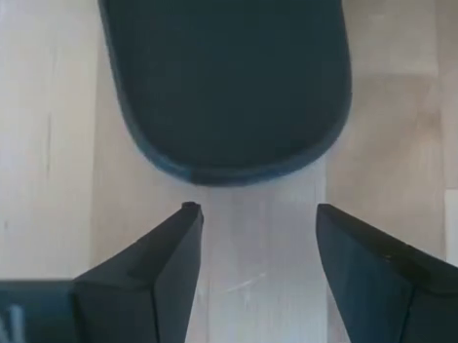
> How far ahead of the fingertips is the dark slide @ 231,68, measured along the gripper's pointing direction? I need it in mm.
Around 39 millimeters forward.
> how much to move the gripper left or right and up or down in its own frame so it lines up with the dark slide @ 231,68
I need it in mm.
Go 9 millimeters left and 51 millimeters up.
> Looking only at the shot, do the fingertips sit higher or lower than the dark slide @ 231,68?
The fingertips are lower in the shot.
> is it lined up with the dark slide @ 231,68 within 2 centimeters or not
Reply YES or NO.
NO
